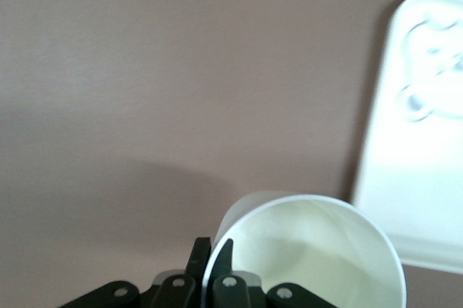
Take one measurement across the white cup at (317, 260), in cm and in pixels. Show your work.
True size: about 8.1 cm
Endpoints: (215, 243), (404, 275)
Size in the image = sqrt((404 - 215)^2 + (275 - 243)^2) = 192 px
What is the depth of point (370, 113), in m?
0.273
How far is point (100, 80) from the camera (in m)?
0.259
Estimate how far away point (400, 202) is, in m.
0.276
